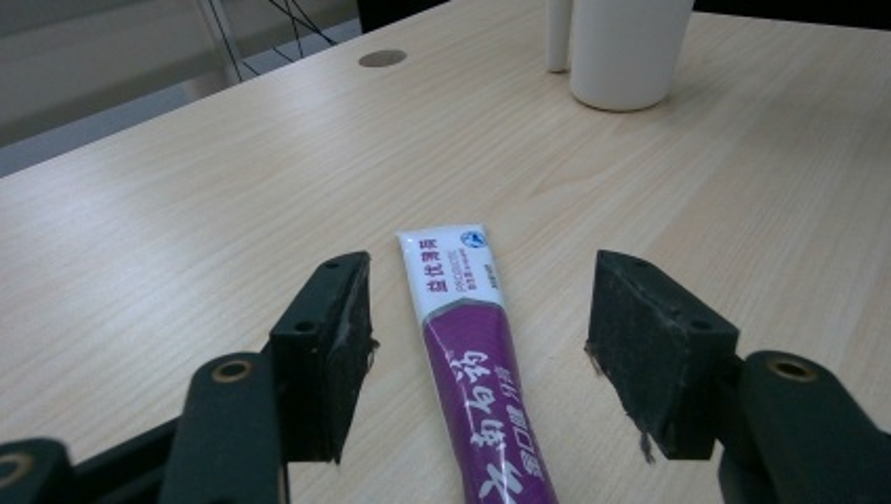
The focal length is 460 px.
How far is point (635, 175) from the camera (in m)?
0.262
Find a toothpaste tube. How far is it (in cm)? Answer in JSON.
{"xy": [450, 265], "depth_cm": 19.6}
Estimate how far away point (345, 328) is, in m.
0.084
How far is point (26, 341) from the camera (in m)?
0.212
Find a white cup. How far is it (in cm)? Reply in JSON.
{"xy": [629, 32], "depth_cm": 28.0}
